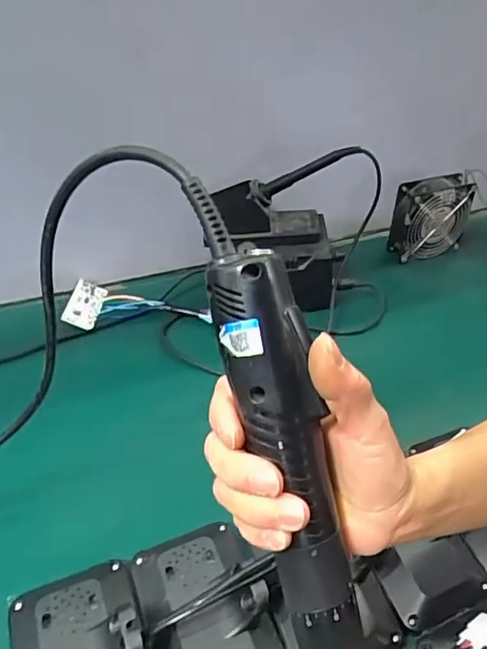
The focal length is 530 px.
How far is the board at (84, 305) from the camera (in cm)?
69.2
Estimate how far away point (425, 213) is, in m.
0.795
